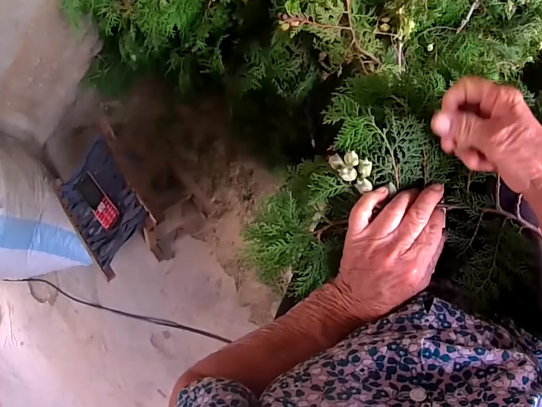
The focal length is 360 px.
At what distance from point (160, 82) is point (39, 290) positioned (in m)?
0.979

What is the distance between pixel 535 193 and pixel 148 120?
91.5cm

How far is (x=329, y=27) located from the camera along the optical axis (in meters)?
0.494

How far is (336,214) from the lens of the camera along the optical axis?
340 mm

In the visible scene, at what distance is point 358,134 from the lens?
0.317 metres

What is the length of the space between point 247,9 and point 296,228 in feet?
1.608

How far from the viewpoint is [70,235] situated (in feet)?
3.162

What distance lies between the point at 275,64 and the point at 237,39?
3.81 inches

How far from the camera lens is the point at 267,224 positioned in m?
0.370

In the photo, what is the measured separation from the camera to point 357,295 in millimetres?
324

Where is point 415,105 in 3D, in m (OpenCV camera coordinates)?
(0.138, -0.094, 0.322)

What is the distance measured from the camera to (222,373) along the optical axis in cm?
33.4

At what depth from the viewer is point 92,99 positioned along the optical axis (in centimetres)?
101.7

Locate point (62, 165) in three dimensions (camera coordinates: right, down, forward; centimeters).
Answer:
(-69.3, -9.1, 104.2)

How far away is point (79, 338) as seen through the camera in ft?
3.737

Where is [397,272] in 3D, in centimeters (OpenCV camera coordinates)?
(10.4, 6.0, 28.8)
